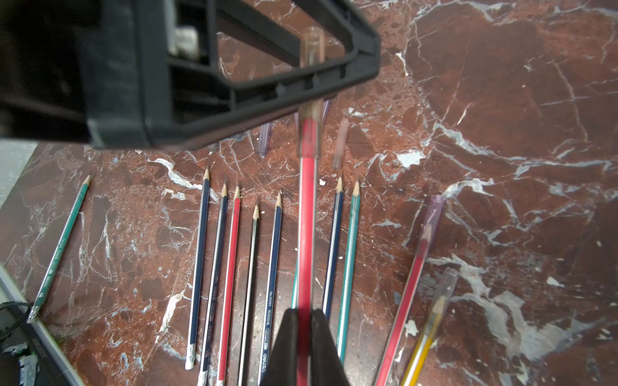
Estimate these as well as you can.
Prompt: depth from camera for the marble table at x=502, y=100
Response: 176 mm

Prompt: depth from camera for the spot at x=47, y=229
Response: 309 mm

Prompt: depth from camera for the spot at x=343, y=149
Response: 204 mm

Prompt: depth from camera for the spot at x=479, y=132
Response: 175 mm

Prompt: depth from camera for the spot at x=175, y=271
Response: 230 mm

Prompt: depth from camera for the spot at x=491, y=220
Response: 160 mm

